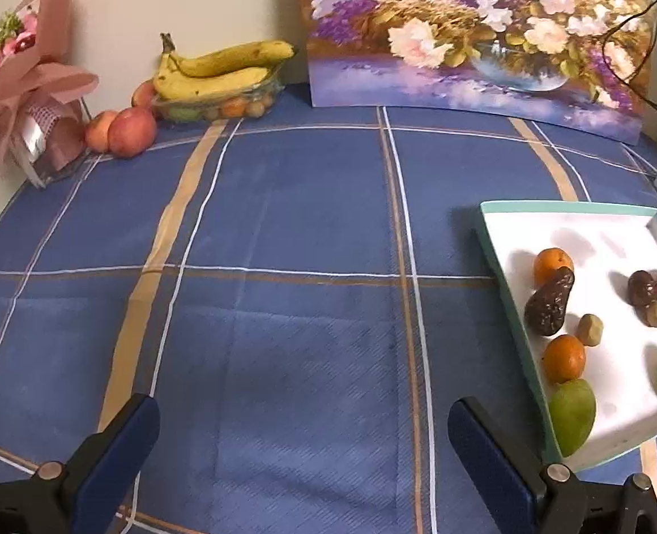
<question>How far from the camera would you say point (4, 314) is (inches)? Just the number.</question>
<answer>10.6</answer>
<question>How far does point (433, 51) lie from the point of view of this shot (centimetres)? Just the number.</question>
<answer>38.7</answer>
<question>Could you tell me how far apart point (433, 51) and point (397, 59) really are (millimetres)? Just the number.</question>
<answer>52</answer>
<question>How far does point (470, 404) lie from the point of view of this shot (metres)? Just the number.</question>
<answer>0.093</answer>
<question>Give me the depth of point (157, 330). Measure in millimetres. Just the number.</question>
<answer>251</answer>
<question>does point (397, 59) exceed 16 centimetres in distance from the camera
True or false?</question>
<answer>true</answer>
